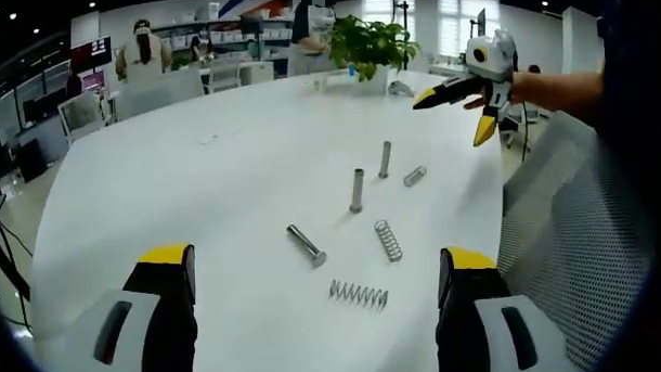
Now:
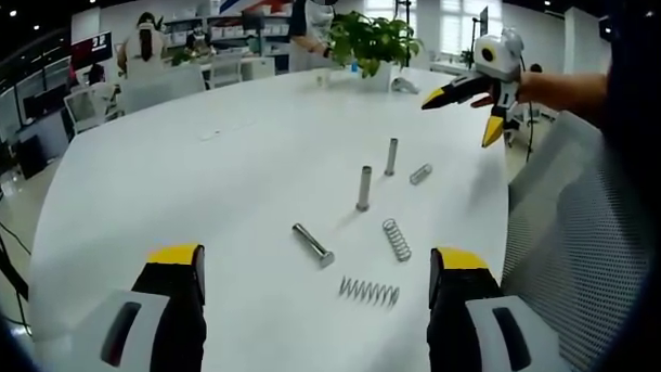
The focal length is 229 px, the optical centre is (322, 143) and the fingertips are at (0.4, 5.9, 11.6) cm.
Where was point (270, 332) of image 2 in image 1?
[262, 332]
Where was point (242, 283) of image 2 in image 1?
[235, 284]
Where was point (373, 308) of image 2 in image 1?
[363, 311]
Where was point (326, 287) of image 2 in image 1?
[318, 289]
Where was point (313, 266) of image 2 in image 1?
[307, 266]
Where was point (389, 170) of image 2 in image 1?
[383, 173]
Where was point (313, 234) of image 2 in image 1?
[306, 235]
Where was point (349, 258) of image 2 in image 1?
[341, 259]
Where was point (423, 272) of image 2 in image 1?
[424, 273]
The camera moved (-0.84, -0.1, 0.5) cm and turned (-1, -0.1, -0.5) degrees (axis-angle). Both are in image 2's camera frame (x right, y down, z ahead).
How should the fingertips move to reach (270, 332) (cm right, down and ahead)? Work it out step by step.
Match in image 1: (262, 332)
Lens distortion: too large to triangulate
Depth by eye ≈ 13.1 cm
Right of the camera ≈ -4.1 cm
Down from the camera ≈ 14.9 cm
From the fingertips = (right, down, depth) - fingertips = (-4.1, 14.9, 13.1) - (0.4, 5.9, 11.6) = (-4.5, 9.0, 1.5) cm
Between the fingers? no
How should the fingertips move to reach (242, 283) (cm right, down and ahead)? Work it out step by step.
Match in image 1: (235, 284)
Lens distortion: too large to triangulate
Depth by eye ≈ 17.3 cm
Right of the camera ≈ -7.4 cm
Down from the camera ≈ 12.9 cm
From the fingertips = (right, down, depth) - fingertips = (-7.4, 12.9, 17.3) - (0.4, 5.9, 11.6) = (-7.8, 7.0, 5.7) cm
Between the fingers? no
